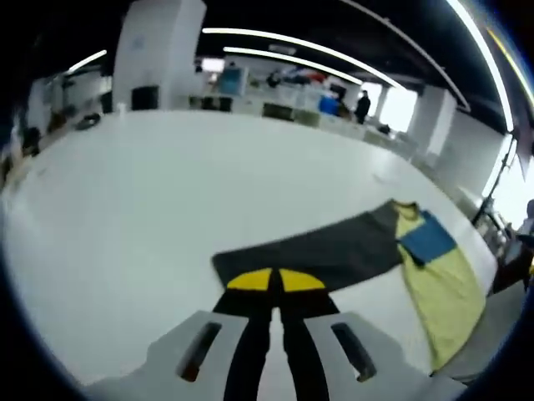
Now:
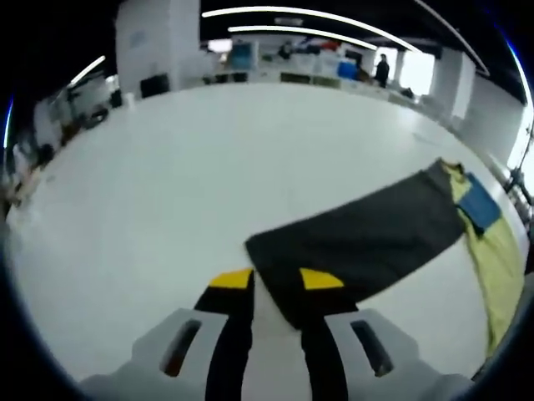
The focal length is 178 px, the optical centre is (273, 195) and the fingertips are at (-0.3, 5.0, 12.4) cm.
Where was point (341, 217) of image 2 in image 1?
[286, 247]
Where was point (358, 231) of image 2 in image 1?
[297, 257]
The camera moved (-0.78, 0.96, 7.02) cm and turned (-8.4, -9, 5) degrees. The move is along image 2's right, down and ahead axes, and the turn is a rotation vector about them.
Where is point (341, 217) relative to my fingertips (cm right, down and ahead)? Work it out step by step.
In image 1: (286, 247)
Lens distortion: too large to triangulate
Estimated depth ≈ 16.8 cm
Right of the camera ≈ 6.8 cm
Down from the camera ≈ 2.2 cm
Offset = (right, down, depth) − fingertips = (6.8, 2.2, 16.8) − (-0.3, 5.0, 12.4) = (7.1, -2.8, 4.4) cm
If I closed now, would that point be between the fingertips? no
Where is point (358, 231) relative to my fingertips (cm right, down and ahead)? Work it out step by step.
In image 1: (297, 257)
Lens distortion: too large to triangulate
Estimated depth ≈ 15.4 cm
Right of the camera ≈ 8.1 cm
Down from the camera ≈ 3.5 cm
Offset = (right, down, depth) − fingertips = (8.1, 3.5, 15.4) − (-0.3, 5.0, 12.4) = (8.4, -1.5, 3.0) cm
If I closed now, would that point be between the fingertips? no
